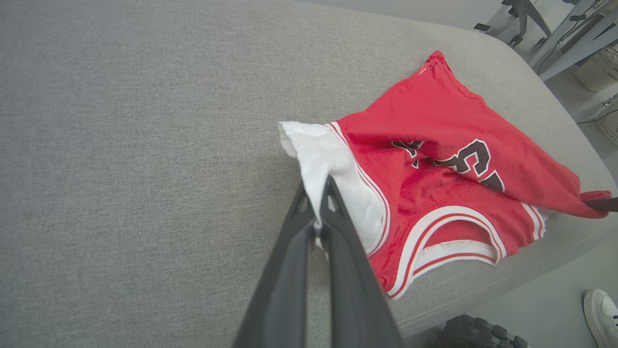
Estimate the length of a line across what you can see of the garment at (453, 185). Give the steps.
Physical size ≈ 25.1 cm
Endpoints: (405, 79), (488, 263)
Apparent size = √((488 - 405)² + (263 - 79)²) = 202 px
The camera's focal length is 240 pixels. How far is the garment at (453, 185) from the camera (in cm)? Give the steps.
Distance from the camera = focal length · physical size / apparent size = 240 · 25.1 / 202 = 29.8 cm
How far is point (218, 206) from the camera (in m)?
0.20
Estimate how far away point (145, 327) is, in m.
0.16
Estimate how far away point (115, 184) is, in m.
0.19
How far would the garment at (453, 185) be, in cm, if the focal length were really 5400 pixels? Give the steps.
Distance from the camera = focal length · physical size / apparent size = 5400 · 25.1 / 202 = 671.0 cm
